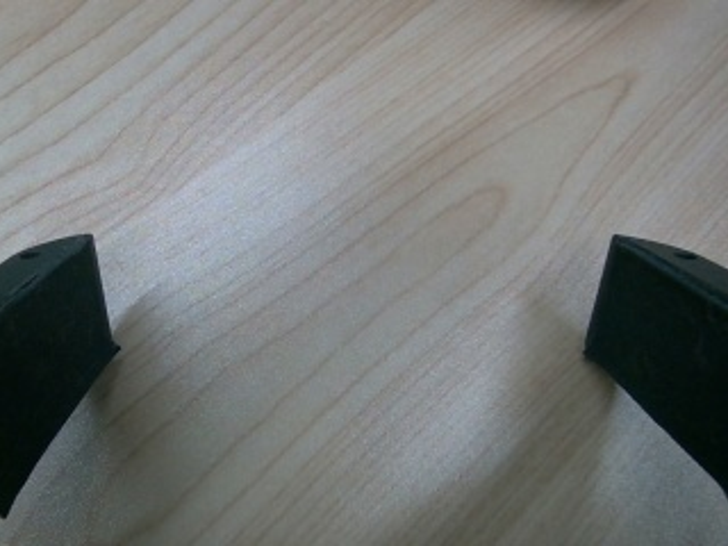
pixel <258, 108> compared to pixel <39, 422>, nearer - Pixel <39, 422>.
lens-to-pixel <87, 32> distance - 12.0 cm.
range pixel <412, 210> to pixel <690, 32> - 9.4 cm.
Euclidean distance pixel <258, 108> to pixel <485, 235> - 6.1 cm.
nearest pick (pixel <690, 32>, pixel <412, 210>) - Pixel <412, 210>.
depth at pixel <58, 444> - 8.5 cm.
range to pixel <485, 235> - 10.9 cm.
